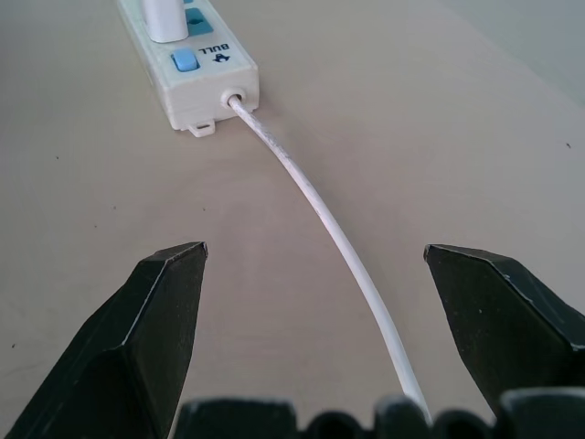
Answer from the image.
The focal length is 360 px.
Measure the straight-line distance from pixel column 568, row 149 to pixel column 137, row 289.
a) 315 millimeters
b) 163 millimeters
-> a
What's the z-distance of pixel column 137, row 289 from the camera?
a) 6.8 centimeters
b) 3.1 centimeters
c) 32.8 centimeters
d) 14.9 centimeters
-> a
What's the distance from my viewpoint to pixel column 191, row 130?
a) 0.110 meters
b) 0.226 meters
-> b
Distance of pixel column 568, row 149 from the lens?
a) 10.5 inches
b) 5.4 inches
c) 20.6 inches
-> a
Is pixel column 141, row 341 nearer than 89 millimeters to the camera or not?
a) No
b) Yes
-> b
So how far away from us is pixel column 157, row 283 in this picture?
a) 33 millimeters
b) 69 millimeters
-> b
